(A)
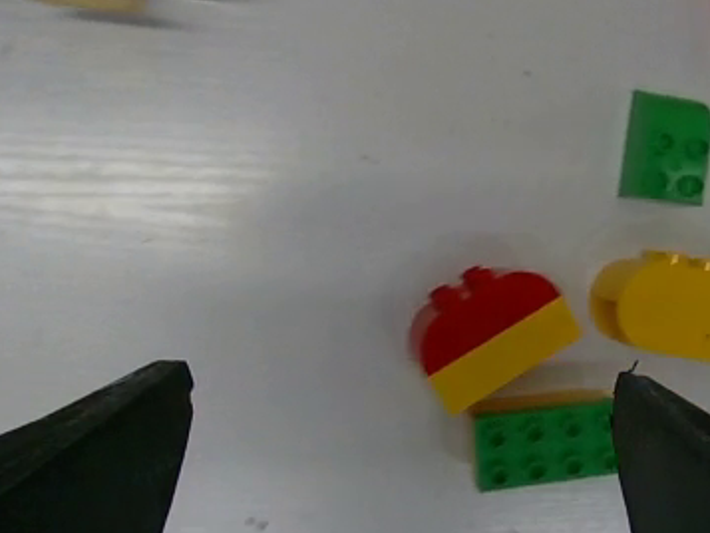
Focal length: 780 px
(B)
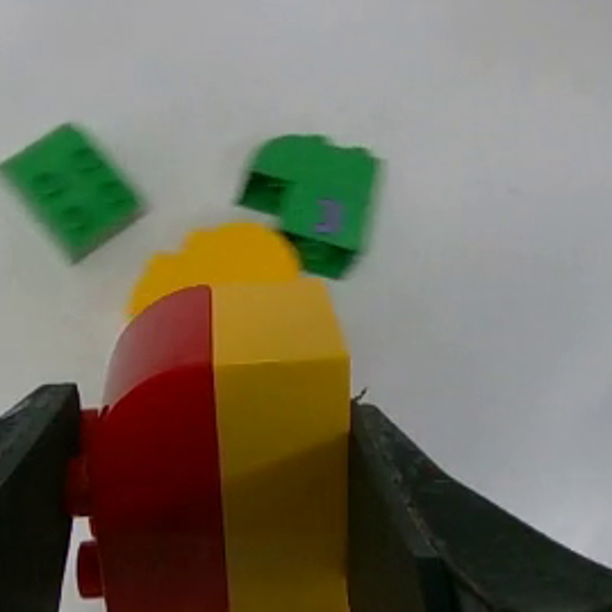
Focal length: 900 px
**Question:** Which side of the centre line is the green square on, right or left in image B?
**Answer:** left

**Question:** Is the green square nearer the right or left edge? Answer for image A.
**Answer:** right

